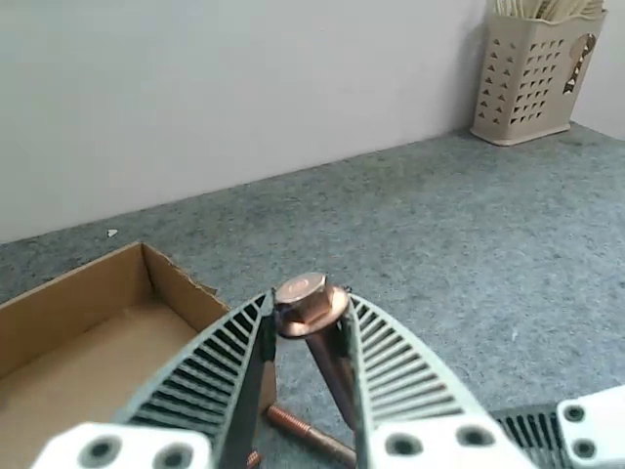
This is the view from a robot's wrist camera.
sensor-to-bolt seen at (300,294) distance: 0.122 m
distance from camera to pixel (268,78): 0.476 m
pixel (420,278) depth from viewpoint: 0.379 m
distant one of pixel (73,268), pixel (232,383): Pixel (73,268)
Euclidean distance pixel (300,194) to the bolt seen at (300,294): 0.386 m
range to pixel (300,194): 0.503 m
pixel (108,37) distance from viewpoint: 0.386 m
